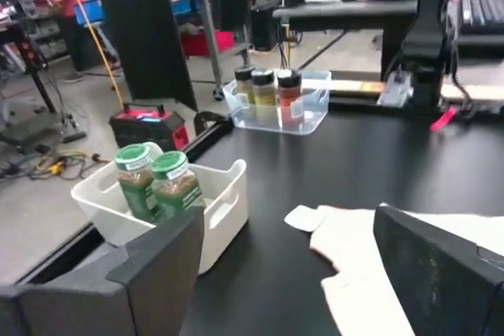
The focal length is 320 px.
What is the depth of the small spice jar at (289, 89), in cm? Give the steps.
Physical size ≈ 10.2 cm
Endpoints: (288, 70), (292, 125)
Size in the image = √((292 − 288)² + (125 − 70)²) = 55 px
Distance from the camera = focal length × physical size ÷ size in the image = 320 × 10.2 ÷ 55 = 59.3 cm
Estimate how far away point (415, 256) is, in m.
0.081
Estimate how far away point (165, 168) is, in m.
0.348
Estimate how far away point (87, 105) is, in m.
3.553
